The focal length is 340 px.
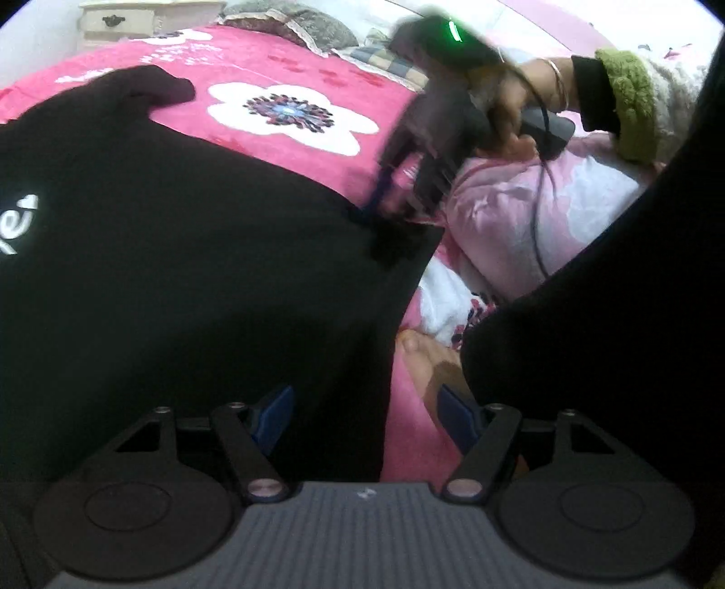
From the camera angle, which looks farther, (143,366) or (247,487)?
(143,366)

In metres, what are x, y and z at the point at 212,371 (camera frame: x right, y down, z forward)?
(-0.073, 0.031, 0.153)

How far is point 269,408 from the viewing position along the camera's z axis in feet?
0.35

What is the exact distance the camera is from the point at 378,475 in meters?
0.16

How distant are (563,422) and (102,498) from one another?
11.2 centimetres

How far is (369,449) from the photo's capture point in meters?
0.16

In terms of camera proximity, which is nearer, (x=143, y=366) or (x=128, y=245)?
(x=143, y=366)

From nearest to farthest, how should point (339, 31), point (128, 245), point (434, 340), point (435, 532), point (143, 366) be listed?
point (435, 532) → point (143, 366) → point (128, 245) → point (434, 340) → point (339, 31)

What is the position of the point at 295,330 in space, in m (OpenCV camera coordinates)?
(-0.038, 0.012, 0.190)

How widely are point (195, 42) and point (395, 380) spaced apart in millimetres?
747

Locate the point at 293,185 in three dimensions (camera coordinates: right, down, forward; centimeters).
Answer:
(-6.0, -10.7, 27.7)

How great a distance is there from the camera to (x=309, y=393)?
16.8cm

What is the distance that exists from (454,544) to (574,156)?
0.33 metres

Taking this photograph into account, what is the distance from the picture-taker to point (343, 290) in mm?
223

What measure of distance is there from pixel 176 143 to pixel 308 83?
13.52 inches

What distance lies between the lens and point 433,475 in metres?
0.17

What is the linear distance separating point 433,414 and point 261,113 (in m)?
0.39

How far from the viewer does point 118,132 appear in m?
0.24

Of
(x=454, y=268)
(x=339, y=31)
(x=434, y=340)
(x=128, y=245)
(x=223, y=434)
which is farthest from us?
(x=339, y=31)

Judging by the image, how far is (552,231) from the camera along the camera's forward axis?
0.24 m

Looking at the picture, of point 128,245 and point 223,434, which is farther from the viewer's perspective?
point 128,245

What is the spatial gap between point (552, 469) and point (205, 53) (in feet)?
2.37

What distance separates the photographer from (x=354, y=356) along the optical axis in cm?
19.3
